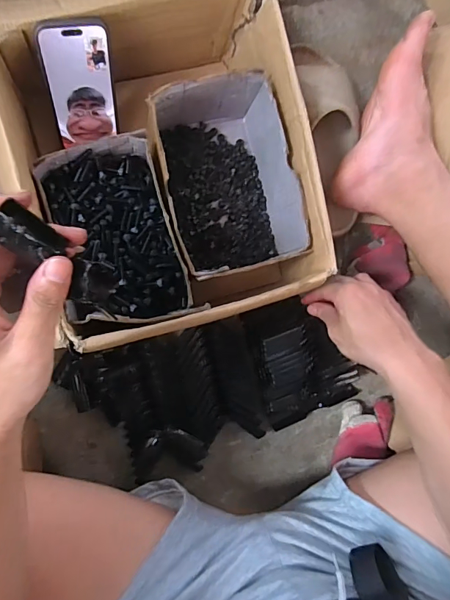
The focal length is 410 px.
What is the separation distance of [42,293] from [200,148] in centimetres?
36.1

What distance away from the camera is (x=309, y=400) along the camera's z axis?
0.589 m

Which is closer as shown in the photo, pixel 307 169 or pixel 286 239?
pixel 307 169

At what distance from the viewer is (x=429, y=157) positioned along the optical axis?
1.640 feet

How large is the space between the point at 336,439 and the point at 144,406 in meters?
0.278

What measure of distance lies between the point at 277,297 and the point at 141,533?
293mm

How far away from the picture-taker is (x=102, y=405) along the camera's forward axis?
0.496 meters

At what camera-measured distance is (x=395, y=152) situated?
508 millimetres

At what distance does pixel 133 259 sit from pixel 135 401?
0.179 m

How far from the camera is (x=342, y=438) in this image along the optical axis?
0.574m

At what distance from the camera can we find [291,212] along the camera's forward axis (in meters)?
0.506

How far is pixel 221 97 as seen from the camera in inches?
19.40

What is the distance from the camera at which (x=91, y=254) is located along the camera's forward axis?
1.385ft

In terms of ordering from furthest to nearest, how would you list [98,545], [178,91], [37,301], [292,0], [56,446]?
[292,0]
[56,446]
[178,91]
[98,545]
[37,301]

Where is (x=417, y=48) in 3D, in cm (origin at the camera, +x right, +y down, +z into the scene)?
(22.0, -29.0, 50.3)

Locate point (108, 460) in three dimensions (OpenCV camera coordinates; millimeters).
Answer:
(-148, 202, 510)

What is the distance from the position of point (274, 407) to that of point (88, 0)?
0.504 m

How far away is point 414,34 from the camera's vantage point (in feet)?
1.650

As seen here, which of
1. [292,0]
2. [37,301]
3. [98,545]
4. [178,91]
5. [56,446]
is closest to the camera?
[37,301]

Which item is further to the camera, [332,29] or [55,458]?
[332,29]

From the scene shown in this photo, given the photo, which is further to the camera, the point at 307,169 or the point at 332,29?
the point at 332,29

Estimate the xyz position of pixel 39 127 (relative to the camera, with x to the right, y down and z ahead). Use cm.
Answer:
(-23.1, -21.3, 49.6)

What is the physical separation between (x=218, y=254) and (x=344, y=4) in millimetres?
417
